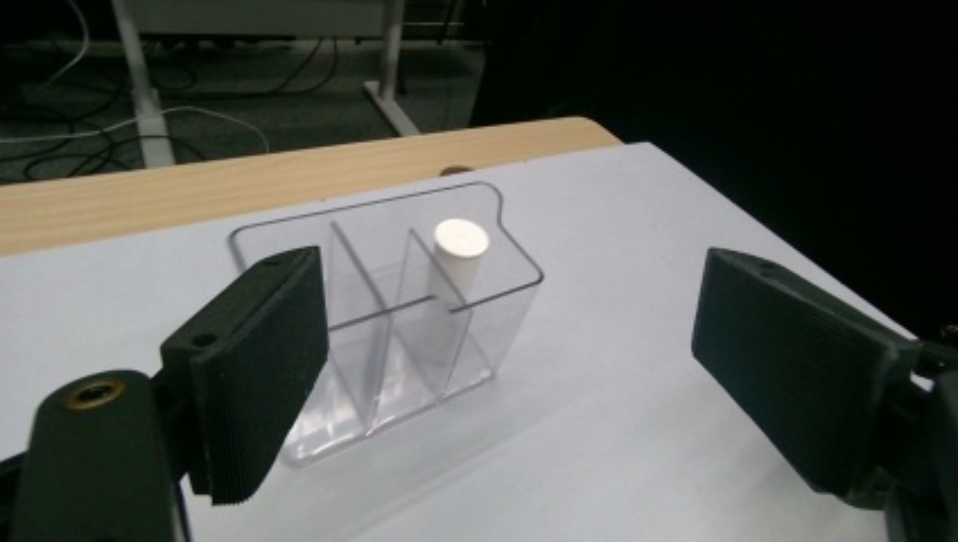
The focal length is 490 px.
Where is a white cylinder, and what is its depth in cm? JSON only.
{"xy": [453, 272], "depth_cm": 23.6}
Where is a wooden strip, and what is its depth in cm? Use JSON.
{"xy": [229, 186], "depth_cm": 38.8}
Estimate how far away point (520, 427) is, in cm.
27.4
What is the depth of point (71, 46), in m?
1.50
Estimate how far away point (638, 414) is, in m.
0.30
